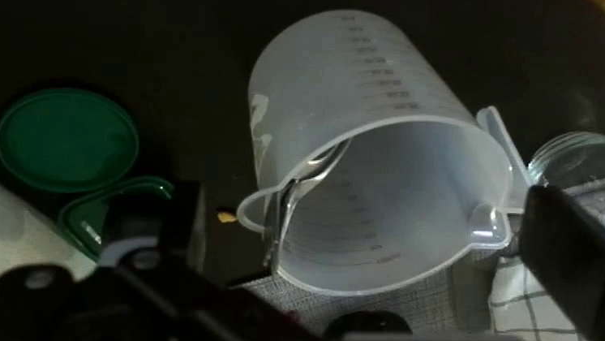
Going by depth from the camera, is the green lid near 67,140 the nearer one relative to point 130,2? True or false?
=> false
Tell me the distance from the camera to point 554,153.
=> 462 millimeters
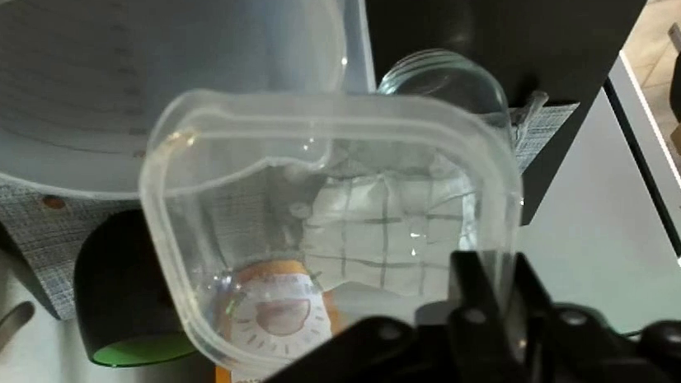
Going by depth from the camera, is point 541,270 the nearer one relative to point 219,305? True or false?
=> false
Tell me the distance from the camera to point 570,315.
=> 123 millimeters
